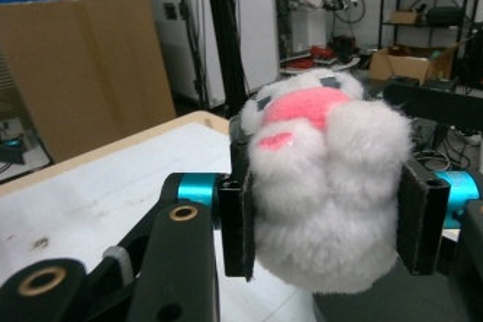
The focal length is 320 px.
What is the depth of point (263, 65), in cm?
255.3
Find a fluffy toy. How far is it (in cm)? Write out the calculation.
Position in the image: (327, 184)
Endpoints: (253, 180), (399, 180)
Span in pixels = 399 - 253 = 146 px
Physical span ≈ 3.9 cm
Depth = focal length * physical span / span in pixels = 320 * 3.9 / 146 = 8.5 cm
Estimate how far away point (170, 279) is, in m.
0.05
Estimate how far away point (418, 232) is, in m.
0.08
